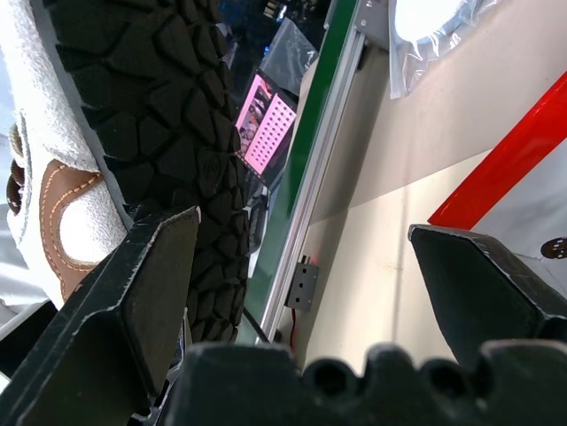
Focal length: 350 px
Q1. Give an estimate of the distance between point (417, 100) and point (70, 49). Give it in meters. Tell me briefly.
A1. Close to 0.357 m.

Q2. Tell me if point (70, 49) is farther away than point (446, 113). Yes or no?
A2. no

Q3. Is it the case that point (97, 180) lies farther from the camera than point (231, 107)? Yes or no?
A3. no

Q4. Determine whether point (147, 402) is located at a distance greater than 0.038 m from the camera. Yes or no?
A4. yes

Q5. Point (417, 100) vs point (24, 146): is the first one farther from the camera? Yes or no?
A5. yes

